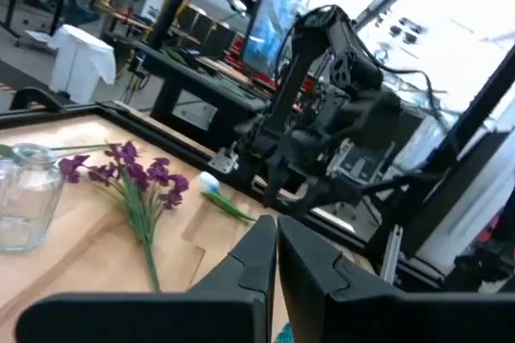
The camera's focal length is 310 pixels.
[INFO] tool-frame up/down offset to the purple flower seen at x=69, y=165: down by 83 millimetres
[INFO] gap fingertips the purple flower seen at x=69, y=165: 429 millimetres
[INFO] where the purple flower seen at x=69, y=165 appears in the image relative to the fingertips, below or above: above
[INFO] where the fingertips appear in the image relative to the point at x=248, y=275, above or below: above
